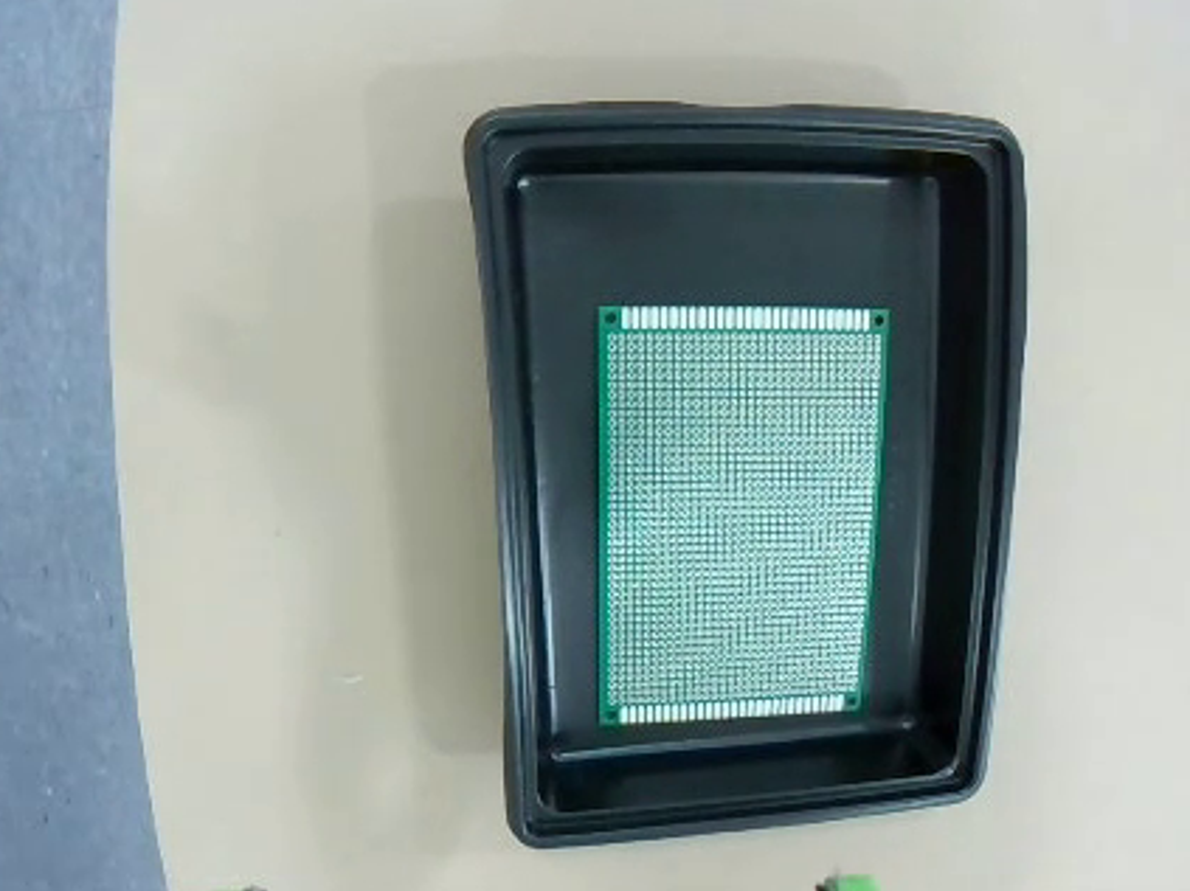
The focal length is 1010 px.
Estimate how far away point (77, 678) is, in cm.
121.4
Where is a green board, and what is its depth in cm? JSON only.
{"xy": [741, 411], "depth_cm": 26.4}
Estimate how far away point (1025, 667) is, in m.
0.30
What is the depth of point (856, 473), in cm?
27.1
